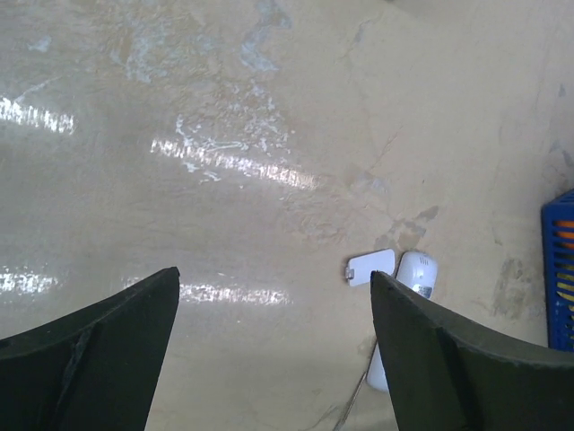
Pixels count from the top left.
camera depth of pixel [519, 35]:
400 mm
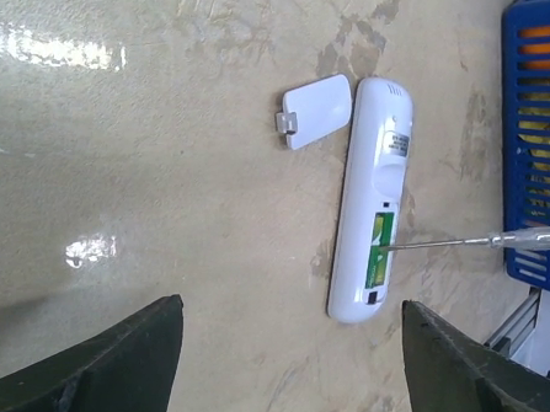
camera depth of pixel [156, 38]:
172 mm
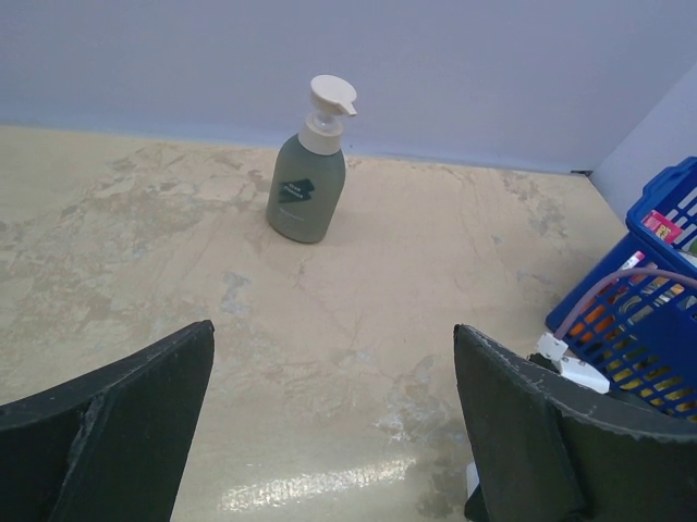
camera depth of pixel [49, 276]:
431 mm
